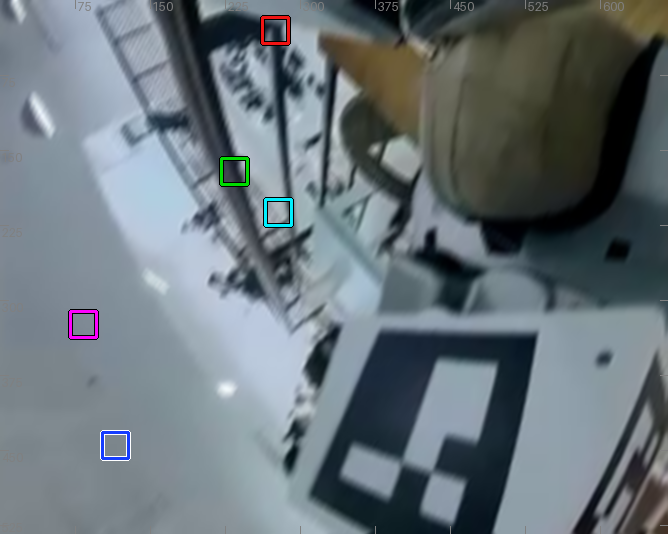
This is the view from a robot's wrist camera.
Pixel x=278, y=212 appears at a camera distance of 5.1 meters.
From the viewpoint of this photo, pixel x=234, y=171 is 1.1 meters away.
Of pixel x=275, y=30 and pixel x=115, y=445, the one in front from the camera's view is pixel x=275, y=30.
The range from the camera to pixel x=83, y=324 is 3.8 meters.
